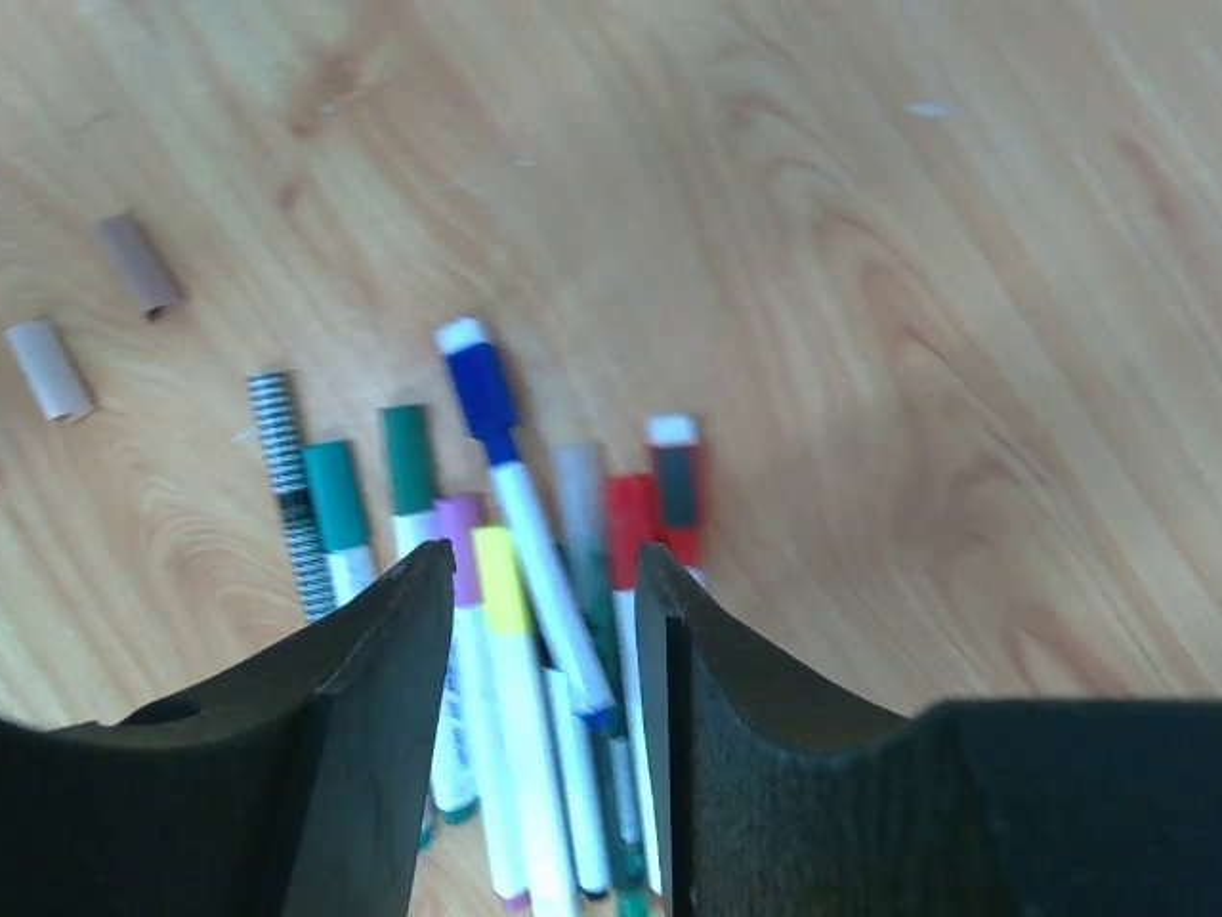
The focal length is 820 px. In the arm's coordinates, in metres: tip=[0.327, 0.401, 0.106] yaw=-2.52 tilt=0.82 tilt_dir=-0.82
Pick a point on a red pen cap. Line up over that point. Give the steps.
Red pen cap: at (631, 488)
Spot straight below the gripper: (593, 508)
Gap right in the image: about 0.011 m
Gap up in the image: about 0.007 m
Image right, in the arm's axes = (cos(yaw), sin(yaw)) = (cos(-2.52), sin(-2.52)) = (-0.813, -0.582)
Image up, in the arm's axes = (-sin(yaw), cos(yaw)) = (0.582, -0.813)
Move = gap right * image right + gap up * image up = 0.011 * (-0.813, -0.582) + 0.007 * (0.582, -0.813) = (-0.005, -0.012) m
New position = tip + move = (0.327, 0.401) + (-0.005, -0.012) = (0.322, 0.389) m
Distance to move = sqrt((-0.005)^2 + (-0.012)^2) = 0.013 m
Lined up before moving (within 0.02 m)? 0.013 < 0.02, so yes
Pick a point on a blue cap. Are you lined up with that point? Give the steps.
Blue cap: at (466, 348)
Spot straight below the gripper: (593, 508)
Gap right in the image: about -0.033 m
Gap up in the image: about 0.043 m
Image right, in the arm's axes = (cos(yaw), sin(yaw)) = (cos(-2.52), sin(-2.52)) = (-0.813, -0.582)
Image up, in the arm's axes = (-sin(yaw), cos(yaw)) = (0.582, -0.813)
Move = gap right * image right + gap up * image up = -0.033 * (-0.813, -0.582) + 0.043 * (0.582, -0.813) = (0.052, -0.016) m
New position = tip + move = (0.327, 0.401) + (0.052, -0.016) = (0.379, 0.385) m
Distance to move = sqrt(0.052^2 + (-0.016)^2) = 0.054 m
Lined up (within 0.02 m)? 0.054 >= 0.02, so no
